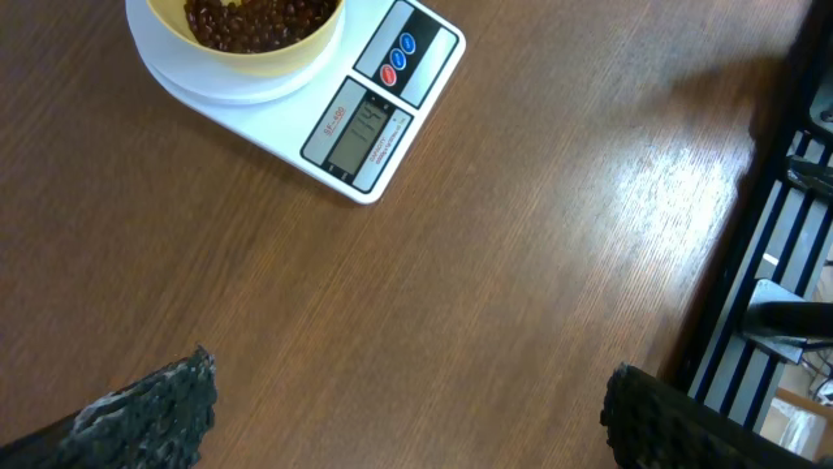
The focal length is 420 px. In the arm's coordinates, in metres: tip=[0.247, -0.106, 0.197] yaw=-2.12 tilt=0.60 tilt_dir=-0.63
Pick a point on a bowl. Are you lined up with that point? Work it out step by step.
Bowl: at (279, 63)
Spot straight below the gripper: (398, 324)
Offset right in the image ≈ -0.073 m
Offset up in the image ≈ 0.154 m
Image right, in the arm's axes = (cos(yaw), sin(yaw)) = (cos(-2.12), sin(-2.12)) = (-0.522, -0.853)
Image up, in the arm's axes = (-sin(yaw), cos(yaw)) = (0.853, -0.522)
Move = offset right · image right + offset up · image up = -0.073 · (-0.522, -0.853) + 0.154 · (0.853, -0.522) = (0.169, -0.018) m
Goal = tip + move = (0.247, -0.106) + (0.169, -0.018) = (0.416, -0.124) m
Distance to move = √(0.169² + (-0.018)²) = 0.170 m
Lined up (within 0.02 m)? 0.170 ≥ 0.02, so no
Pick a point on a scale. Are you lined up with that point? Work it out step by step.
Scale: at (333, 116)
Spot straight below the gripper: (398, 324)
Offset right in the image ≈ -0.048 m
Offset up in the image ≈ 0.144 m
Image right, in the arm's axes = (cos(yaw), sin(yaw)) = (cos(-2.12), sin(-2.12)) = (-0.522, -0.853)
Image up, in the arm's axes = (-sin(yaw), cos(yaw)) = (0.853, -0.522)
Move = offset right · image right + offset up · image up = -0.048 · (-0.522, -0.853) + 0.144 · (0.853, -0.522) = (0.148, -0.034) m
Goal = tip + move = (0.247, -0.106) + (0.148, -0.034) = (0.395, -0.140) m
Distance to move = √(0.148² + (-0.034)²) = 0.152 m
Lined up (within 0.02 m)? 0.152 ≥ 0.02, so no
